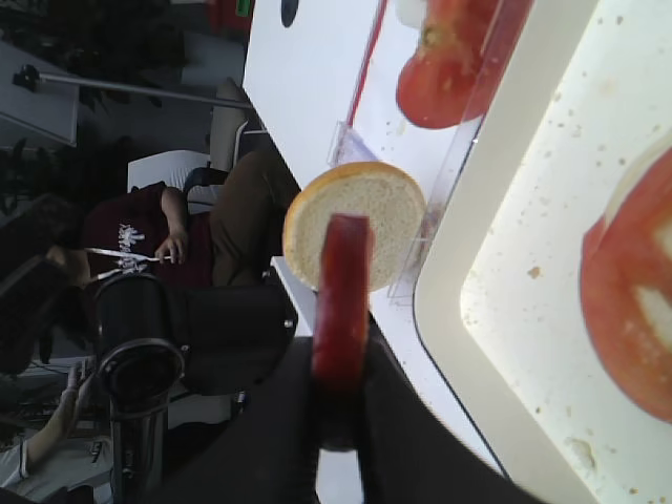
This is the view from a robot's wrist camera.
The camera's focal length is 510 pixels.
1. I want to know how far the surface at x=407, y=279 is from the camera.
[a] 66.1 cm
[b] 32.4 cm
b
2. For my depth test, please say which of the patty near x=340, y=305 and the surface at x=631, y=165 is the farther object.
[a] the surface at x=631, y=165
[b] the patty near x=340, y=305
a
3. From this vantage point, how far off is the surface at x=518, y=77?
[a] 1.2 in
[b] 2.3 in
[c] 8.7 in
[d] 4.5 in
c
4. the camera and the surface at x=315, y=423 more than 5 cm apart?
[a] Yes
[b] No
a
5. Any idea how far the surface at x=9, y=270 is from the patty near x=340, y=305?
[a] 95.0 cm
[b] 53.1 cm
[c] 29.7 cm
c
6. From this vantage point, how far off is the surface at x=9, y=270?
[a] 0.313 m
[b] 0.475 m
a
